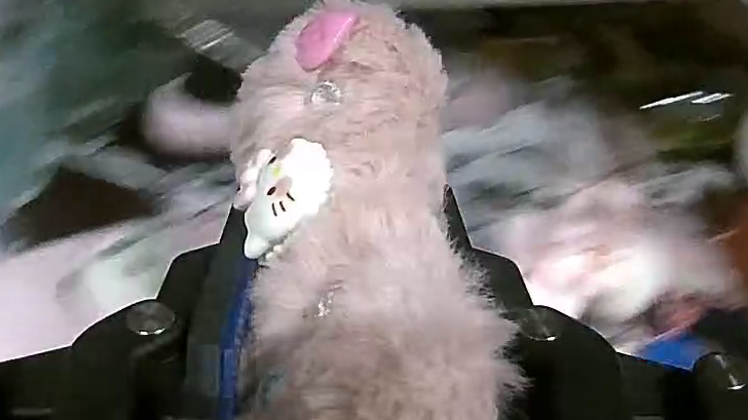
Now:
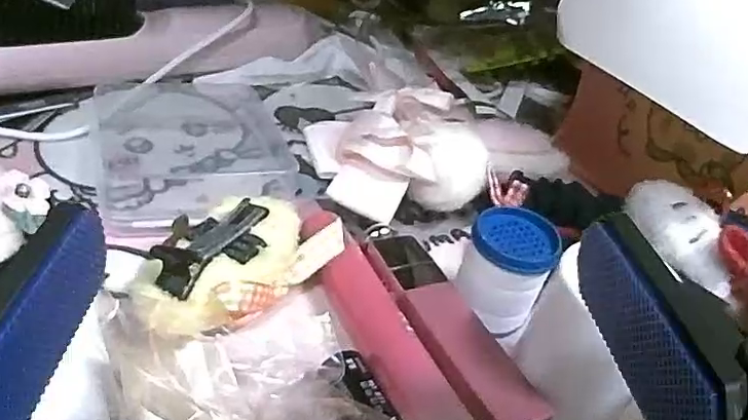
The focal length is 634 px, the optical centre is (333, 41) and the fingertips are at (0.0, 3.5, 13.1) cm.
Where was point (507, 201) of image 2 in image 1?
[679, 323]
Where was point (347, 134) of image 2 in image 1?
[538, 237]
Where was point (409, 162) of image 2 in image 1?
[588, 274]
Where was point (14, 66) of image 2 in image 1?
[213, 128]
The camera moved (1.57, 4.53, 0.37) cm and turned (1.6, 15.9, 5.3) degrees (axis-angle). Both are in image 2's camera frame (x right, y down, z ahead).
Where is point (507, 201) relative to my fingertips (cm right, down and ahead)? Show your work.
Match in image 1: (679, 323)
Lens distortion: too large to triangulate
Depth by eye ≈ 24.5 cm
Right of the camera ≈ 7.0 cm
Down from the camera ≈ 6.5 cm
Offset = (right, down, depth) - fingertips = (7.0, 6.5, 24.5) - (0.0, 3.5, 13.1) = (7.0, 3.0, 11.4) cm
Between the fingers? no
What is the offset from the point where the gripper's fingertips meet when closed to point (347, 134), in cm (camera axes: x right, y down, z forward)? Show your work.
Match in image 1: (538, 237)
Lens distortion: too large to triangulate
Depth by eye ≈ 24.6 cm
Right of the camera = (x - centre x) * depth / focal length = (347 - 333) * 24.6 / 634 = 0.5 cm
Down from the camera = (y - centre y) * depth / focal length = (134 - 41) * 24.6 / 634 = 3.6 cm
Offset = (right, down, depth) - fingertips = (0.5, 3.6, 24.6) - (0.0, 3.5, 13.1) = (0.5, 0.1, 11.5) cm
Between the fingers? no
